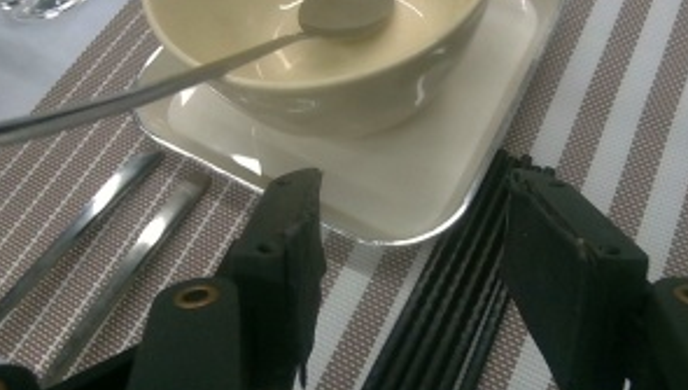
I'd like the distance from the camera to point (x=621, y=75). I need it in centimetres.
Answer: 20.3
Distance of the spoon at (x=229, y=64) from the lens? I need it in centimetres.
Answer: 15.0
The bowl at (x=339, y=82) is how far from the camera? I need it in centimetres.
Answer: 14.0
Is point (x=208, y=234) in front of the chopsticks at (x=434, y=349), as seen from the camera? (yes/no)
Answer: no
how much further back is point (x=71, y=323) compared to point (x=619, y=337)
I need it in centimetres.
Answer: 12.7
